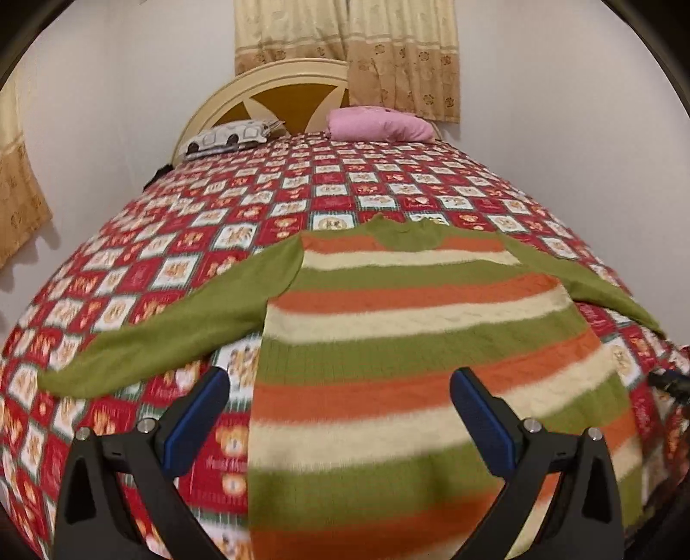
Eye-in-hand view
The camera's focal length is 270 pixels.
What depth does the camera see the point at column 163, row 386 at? 0.236 metres.
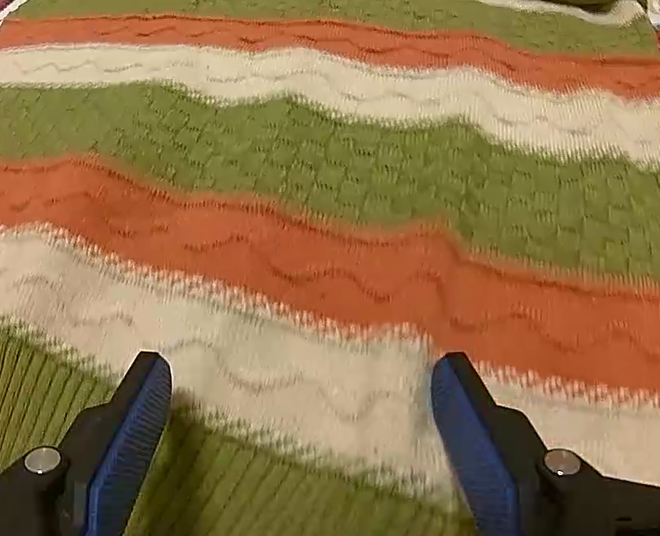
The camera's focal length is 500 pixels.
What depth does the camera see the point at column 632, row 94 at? 0.179 metres.
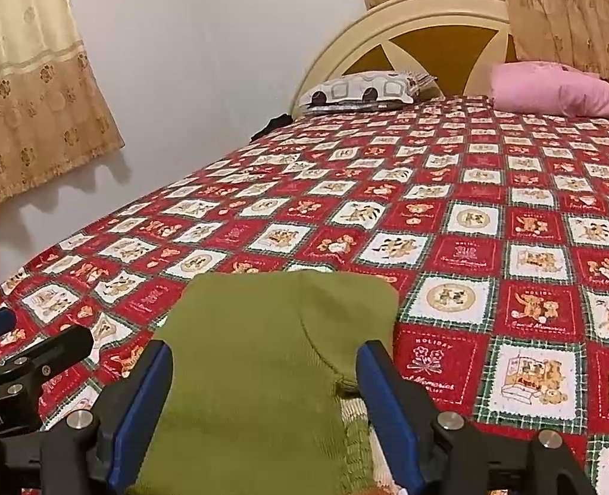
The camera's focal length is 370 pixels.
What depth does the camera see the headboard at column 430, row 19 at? 1.496 metres.
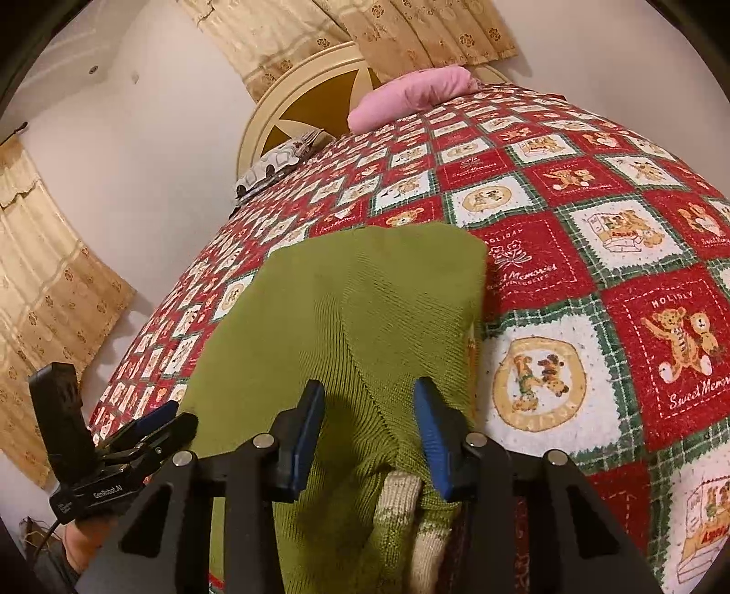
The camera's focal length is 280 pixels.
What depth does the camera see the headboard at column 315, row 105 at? 1.289 metres.
